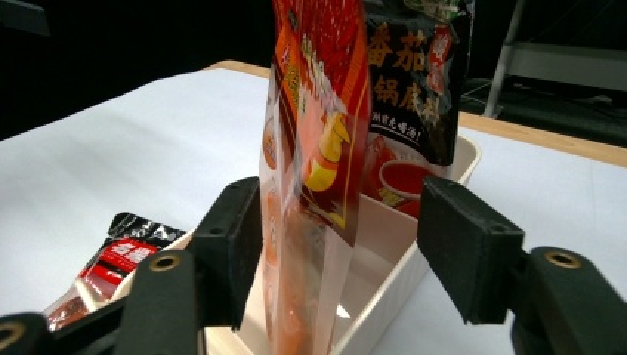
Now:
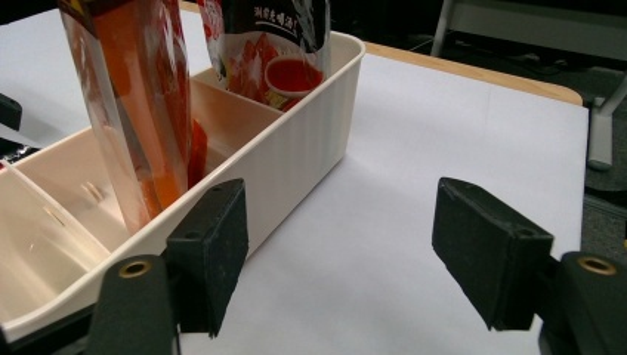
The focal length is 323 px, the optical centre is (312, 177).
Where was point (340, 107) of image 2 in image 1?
hidden
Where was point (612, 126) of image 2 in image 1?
out of view
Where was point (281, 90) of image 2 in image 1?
[397, 190]
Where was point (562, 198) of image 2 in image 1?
out of view
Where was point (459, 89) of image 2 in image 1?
[554, 165]
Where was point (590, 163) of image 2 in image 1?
out of view
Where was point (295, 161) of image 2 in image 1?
[417, 266]
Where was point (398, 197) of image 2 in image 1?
hidden
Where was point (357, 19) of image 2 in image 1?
hidden
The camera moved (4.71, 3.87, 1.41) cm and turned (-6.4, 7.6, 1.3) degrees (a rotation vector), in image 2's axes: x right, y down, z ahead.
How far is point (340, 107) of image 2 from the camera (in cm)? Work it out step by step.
Match in image 1: hidden, so can't triangulate
Depth by eye ≈ 20.8 cm
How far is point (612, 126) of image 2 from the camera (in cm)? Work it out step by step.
Match in image 1: out of view, so can't triangulate
Depth by eye ≈ 137.5 cm
